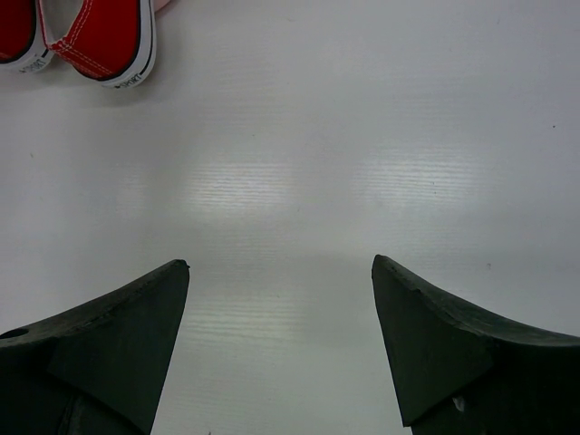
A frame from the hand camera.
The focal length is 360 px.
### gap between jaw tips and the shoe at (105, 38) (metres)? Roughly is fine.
0.22 metres

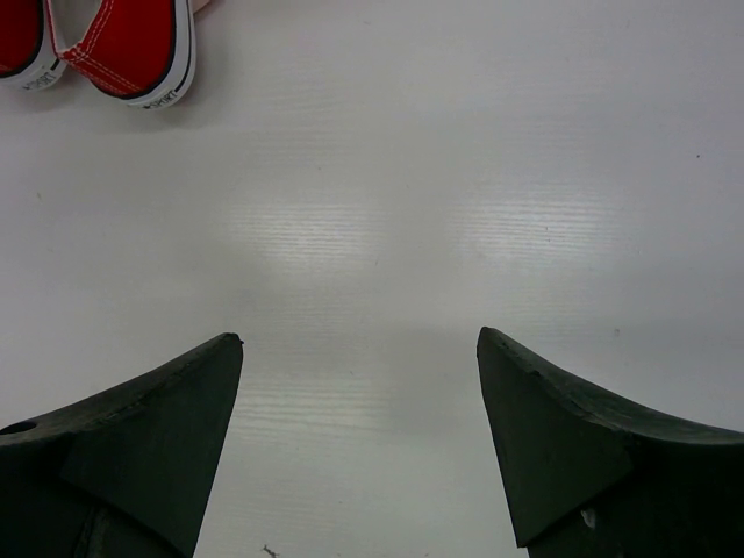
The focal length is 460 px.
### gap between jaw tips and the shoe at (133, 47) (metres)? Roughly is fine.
0.22 metres

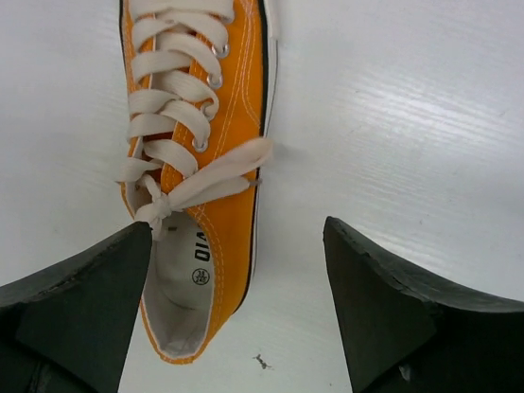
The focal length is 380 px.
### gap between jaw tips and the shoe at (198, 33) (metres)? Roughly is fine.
0.10 metres

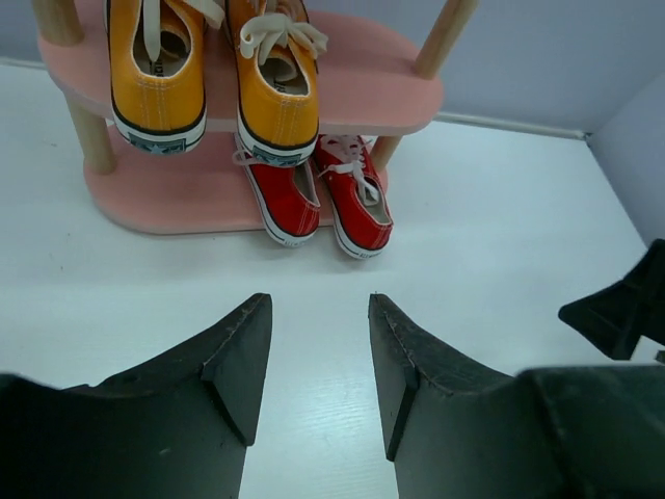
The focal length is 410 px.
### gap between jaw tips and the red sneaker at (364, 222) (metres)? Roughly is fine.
0.33 metres

